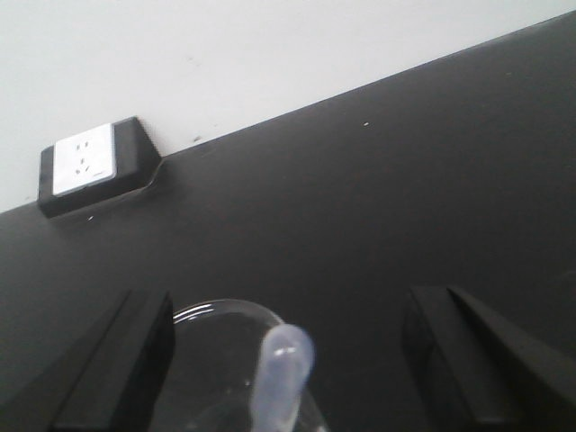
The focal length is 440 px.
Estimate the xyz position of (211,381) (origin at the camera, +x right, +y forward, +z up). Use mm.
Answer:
(-32, 185, -74)

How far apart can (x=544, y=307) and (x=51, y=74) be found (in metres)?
0.591

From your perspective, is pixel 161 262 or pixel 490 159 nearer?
pixel 490 159

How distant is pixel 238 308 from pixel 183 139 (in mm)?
493

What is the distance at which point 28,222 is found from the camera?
58.6cm

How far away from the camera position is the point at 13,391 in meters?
0.307

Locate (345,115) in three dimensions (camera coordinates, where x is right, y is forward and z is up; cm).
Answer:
(6.5, 51.8, 10.0)

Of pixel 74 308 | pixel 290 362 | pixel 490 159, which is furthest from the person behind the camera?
pixel 74 308

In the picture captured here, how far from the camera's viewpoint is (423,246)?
28.8cm

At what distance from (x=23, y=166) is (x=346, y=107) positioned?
455mm

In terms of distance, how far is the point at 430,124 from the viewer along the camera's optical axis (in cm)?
42.7

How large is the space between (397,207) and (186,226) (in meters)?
0.206

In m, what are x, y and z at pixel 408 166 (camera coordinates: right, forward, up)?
(0.101, 0.377, 0.030)

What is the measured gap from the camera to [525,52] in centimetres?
48.4

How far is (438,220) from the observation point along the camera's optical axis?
303 millimetres

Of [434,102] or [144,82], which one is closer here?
[434,102]

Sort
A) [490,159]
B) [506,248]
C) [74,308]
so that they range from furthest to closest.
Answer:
1. [74,308]
2. [490,159]
3. [506,248]

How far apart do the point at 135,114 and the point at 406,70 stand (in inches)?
14.22

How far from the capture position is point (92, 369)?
0.270ft

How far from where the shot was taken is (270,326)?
0.171m

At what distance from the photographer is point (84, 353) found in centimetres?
8.8

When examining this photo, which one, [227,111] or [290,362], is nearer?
[290,362]
